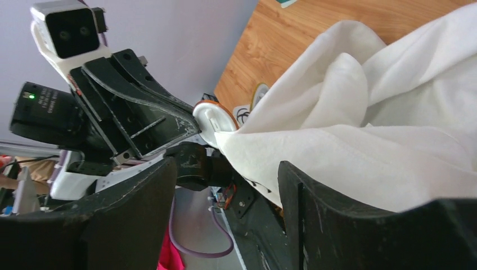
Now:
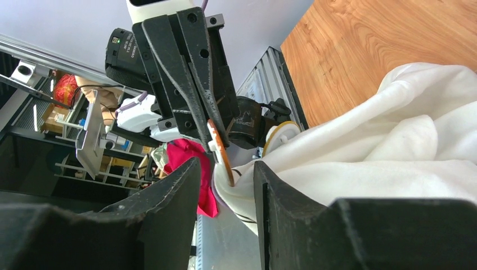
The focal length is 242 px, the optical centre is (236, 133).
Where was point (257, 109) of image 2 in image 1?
[202, 151]
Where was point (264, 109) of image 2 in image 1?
[208, 150]
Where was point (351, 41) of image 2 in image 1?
[269, 78]
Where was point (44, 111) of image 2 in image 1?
out of view
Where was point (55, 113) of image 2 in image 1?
out of view
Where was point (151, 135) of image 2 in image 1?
hidden
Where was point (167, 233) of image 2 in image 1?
on the gripper
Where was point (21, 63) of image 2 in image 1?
out of view
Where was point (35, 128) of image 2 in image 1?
out of view
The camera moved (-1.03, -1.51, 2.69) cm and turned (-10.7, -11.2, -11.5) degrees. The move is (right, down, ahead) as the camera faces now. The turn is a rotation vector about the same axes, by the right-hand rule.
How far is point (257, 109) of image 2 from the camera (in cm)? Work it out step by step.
Same point in image 1: (202, 151)
Lens distortion: small
With the camera's turn undone = (202, 151) rotated by (10.7, 11.2, 11.5) degrees = (251, 103)
Parallax in x = 251 - 257 = -6 px, too small to triangulate
Depth ~ 44.5 cm
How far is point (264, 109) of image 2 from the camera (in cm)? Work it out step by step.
Same point in image 1: (208, 150)
Lens distortion: small
With the camera's turn undone = (208, 150) rotated by (10.7, 11.2, 11.5) degrees = (257, 104)
Parallax in x = 257 - 264 = -7 px, too small to triangulate
Depth ~ 62.1 cm
